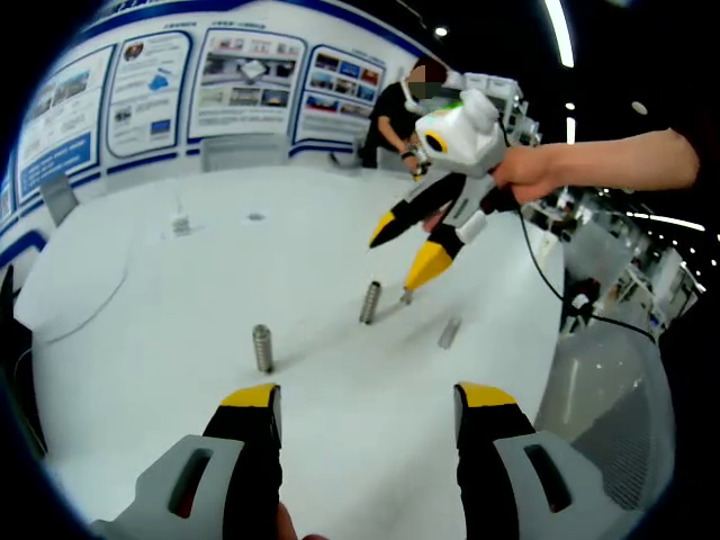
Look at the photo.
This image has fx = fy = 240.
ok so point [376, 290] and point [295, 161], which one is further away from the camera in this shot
point [295, 161]
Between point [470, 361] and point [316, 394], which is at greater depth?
point [470, 361]
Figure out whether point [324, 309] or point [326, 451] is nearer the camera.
point [326, 451]
